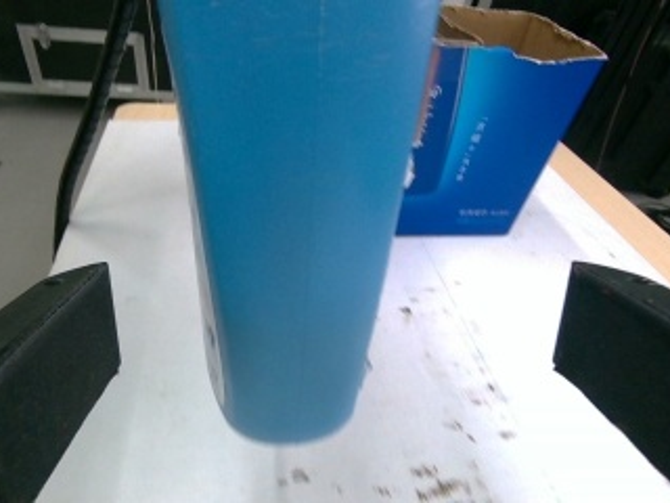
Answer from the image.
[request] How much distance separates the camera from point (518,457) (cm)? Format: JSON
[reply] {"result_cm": 26.7}
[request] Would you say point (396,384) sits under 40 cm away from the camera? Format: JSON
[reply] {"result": true}
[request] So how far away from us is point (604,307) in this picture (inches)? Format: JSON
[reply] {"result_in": 3.4}
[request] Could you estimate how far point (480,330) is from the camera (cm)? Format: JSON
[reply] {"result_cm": 33.8}
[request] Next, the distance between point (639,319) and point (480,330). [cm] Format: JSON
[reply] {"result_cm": 26.9}
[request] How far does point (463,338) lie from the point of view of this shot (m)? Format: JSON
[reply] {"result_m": 0.328}
